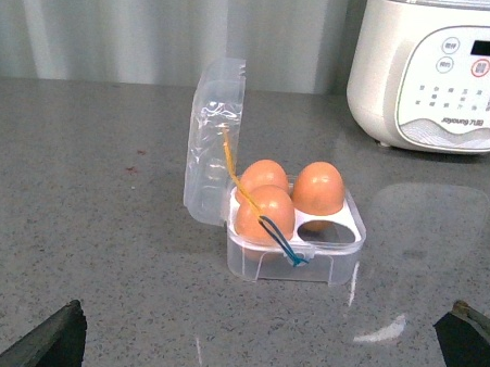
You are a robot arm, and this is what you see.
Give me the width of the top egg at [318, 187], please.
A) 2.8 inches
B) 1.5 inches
B) 1.5 inches
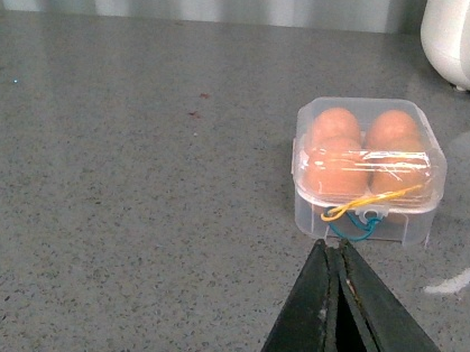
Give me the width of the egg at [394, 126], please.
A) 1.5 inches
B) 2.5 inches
A) 1.5 inches
